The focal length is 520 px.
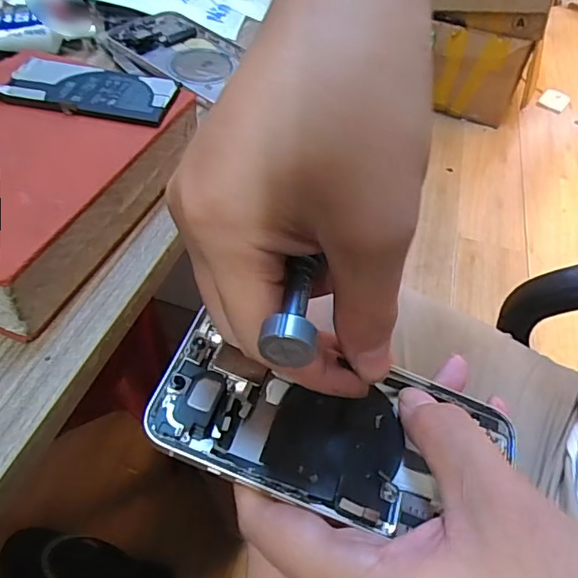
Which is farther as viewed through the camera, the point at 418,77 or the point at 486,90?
the point at 486,90

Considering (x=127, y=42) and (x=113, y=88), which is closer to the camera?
(x=113, y=88)

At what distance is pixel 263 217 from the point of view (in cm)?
15.1

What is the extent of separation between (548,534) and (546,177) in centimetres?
172.7

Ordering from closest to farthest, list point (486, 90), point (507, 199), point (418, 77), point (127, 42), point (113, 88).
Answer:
point (418, 77)
point (113, 88)
point (127, 42)
point (507, 199)
point (486, 90)

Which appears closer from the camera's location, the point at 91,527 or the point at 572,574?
the point at 572,574

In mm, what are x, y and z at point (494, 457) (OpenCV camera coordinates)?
(70, 57, 178)

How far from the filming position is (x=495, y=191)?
1.586 m

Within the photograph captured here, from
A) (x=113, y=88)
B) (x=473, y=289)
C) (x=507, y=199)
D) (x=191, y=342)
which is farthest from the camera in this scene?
(x=507, y=199)

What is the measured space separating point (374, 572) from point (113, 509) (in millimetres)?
851

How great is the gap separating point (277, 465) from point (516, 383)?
0.275m

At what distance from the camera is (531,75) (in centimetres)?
191.4

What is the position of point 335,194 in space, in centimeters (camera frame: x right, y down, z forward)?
(1.3, -2.7, 15.0)

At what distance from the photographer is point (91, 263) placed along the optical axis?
25.2 centimetres

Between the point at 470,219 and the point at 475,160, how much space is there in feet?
0.984

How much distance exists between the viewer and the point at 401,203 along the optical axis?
0.152 meters

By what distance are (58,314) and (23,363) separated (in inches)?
1.04

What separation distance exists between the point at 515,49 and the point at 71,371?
1.795 meters

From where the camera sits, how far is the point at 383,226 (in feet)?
0.505

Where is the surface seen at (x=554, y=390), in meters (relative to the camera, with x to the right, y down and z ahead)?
(0.205, 0.079, 0.407)

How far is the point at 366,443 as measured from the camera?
8.44 inches

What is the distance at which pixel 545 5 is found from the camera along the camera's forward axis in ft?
4.937

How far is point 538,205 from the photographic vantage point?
1.543 metres
